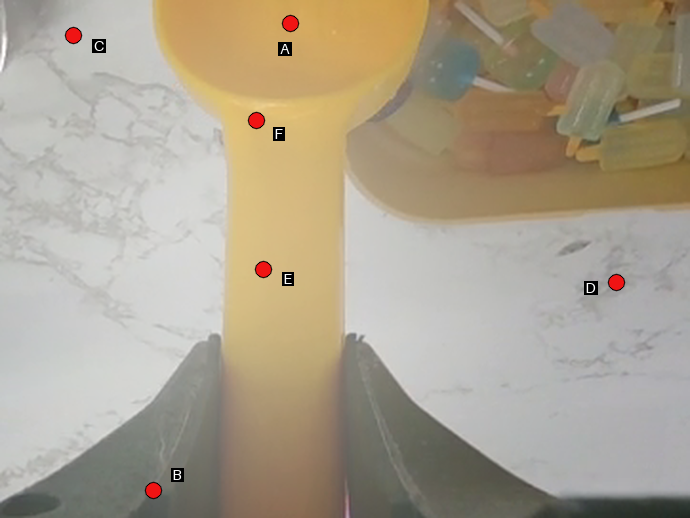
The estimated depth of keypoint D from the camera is 13.1 inches.
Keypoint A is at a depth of 4.7 inches.
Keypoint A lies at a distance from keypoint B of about 3.0 inches.
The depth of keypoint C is 9.8 inches.
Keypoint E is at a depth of 4.8 inches.
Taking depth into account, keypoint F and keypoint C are 6.4 inches apart.
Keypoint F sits 4.7 inches from the camera.
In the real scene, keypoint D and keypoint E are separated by 9.8 inches, point to point.
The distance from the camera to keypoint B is 3.0 inches.
